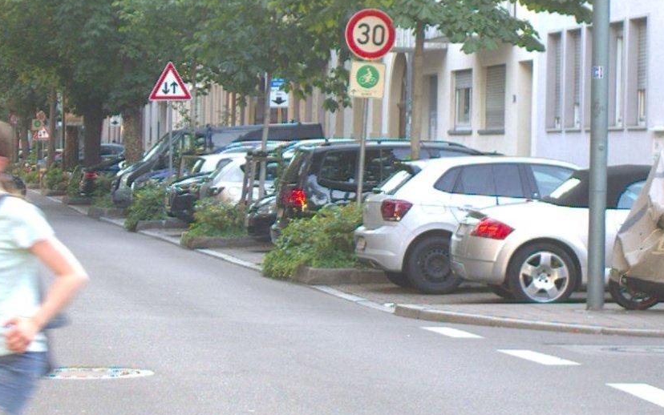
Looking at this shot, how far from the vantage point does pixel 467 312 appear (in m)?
24.1

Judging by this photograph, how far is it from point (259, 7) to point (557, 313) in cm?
2151

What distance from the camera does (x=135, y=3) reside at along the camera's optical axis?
64731 mm

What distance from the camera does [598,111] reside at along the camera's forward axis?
47386 mm

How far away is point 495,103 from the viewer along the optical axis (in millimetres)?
55633

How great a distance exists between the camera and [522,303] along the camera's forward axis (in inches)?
982

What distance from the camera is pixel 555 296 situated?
1021 inches

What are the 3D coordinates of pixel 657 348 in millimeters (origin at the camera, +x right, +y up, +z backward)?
(2396, -1028, -20340)

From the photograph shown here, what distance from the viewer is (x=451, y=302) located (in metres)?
24.9

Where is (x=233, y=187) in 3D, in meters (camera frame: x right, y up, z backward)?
(-1.66, 0.35, -46.42)

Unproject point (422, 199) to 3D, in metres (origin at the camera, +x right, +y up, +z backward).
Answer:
(0.93, 0.09, -28.48)

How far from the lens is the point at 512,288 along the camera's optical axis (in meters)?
28.8

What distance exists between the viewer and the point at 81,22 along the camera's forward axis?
7503cm
